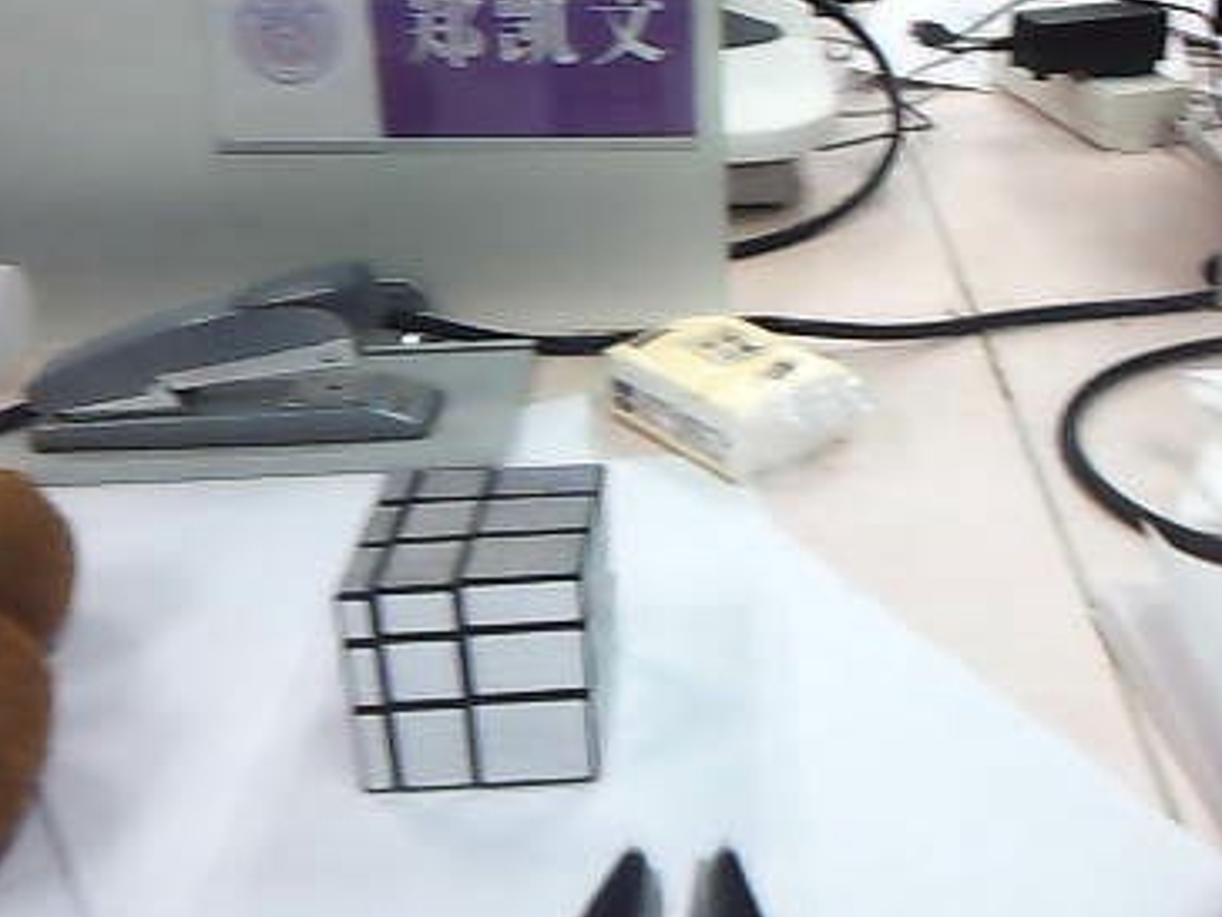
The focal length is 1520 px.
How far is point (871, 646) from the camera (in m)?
0.425
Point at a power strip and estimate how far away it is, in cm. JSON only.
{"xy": [1129, 112], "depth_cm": 84.6}
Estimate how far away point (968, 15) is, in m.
1.114
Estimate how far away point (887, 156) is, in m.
0.803
